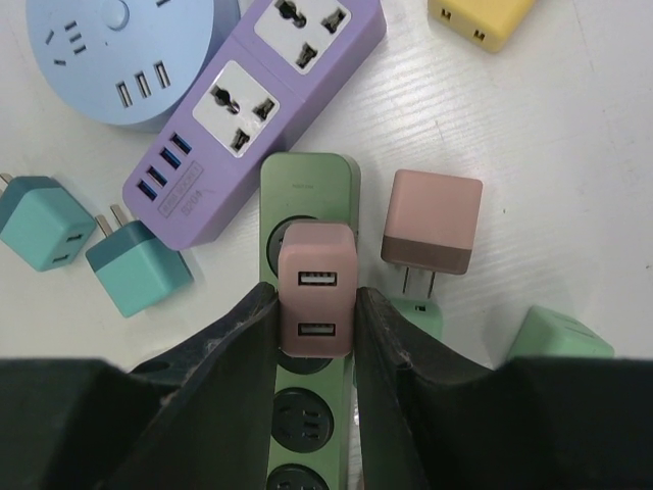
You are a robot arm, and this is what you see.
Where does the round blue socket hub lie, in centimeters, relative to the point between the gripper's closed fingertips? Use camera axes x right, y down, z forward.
(-10.0, -11.0, 5.2)
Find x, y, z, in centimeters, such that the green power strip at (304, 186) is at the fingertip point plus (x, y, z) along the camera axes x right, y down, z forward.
(-0.7, -4.5, 4.2)
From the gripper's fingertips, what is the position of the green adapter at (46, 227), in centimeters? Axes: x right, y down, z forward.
(-16.0, -2.7, 8.2)
